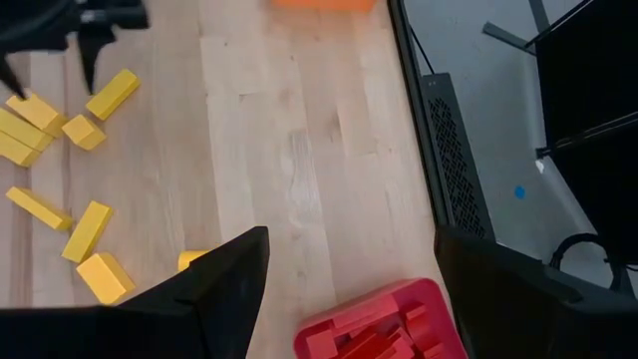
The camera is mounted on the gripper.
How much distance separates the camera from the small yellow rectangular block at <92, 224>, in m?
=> 0.405 m
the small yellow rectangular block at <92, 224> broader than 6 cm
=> no
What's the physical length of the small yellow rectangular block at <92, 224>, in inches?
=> 3.0 in
